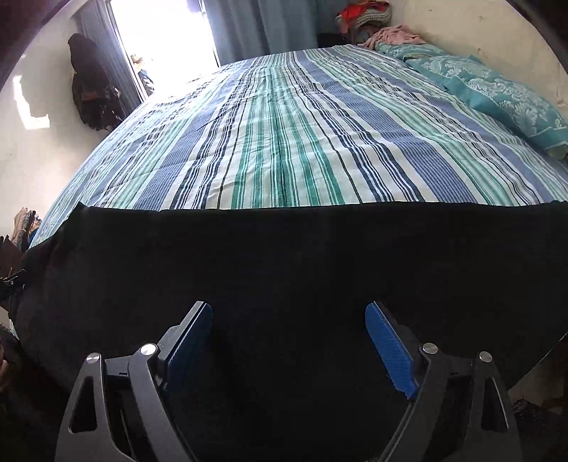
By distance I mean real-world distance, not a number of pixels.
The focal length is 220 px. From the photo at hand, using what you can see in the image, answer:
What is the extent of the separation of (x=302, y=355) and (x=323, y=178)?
0.151 meters

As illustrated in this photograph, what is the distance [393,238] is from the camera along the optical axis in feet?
0.446

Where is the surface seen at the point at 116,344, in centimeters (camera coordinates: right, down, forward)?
(-13.4, 7.8, 12.0)

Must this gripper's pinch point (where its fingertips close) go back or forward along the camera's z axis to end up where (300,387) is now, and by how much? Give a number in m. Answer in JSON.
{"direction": "back", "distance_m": 0.029}

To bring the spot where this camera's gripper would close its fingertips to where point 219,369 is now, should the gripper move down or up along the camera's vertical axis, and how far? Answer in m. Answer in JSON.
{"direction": "down", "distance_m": 0.036}

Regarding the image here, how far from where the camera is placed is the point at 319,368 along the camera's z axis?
0.105m

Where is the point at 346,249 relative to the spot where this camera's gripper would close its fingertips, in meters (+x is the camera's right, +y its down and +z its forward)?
(0.037, -0.033, 0.007)

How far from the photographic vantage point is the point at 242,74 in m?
0.737

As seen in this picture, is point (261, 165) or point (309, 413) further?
point (261, 165)

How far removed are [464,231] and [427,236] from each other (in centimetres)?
3.7

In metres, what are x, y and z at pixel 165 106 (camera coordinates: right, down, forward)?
(-0.484, -0.548, 0.642)

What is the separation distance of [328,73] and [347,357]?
766 mm

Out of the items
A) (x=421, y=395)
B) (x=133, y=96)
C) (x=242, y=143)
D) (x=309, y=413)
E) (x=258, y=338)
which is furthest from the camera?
(x=133, y=96)

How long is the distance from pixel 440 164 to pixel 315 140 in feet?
0.512

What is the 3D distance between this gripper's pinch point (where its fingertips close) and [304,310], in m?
0.011

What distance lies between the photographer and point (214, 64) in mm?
1894

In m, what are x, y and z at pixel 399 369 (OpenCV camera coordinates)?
(0.044, 0.049, 0.067)

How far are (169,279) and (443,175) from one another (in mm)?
270

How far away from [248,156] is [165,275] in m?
0.171

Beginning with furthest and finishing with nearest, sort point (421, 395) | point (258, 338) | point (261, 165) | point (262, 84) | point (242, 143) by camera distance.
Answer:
1. point (262, 84)
2. point (242, 143)
3. point (261, 165)
4. point (258, 338)
5. point (421, 395)

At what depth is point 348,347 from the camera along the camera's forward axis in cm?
10.9

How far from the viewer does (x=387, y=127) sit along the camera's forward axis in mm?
264

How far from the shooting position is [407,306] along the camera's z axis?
0.377 ft

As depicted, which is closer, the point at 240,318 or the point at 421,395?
the point at 421,395

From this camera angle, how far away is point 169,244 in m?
0.157

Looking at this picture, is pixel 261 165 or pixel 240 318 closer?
pixel 240 318

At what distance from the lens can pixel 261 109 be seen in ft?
1.202
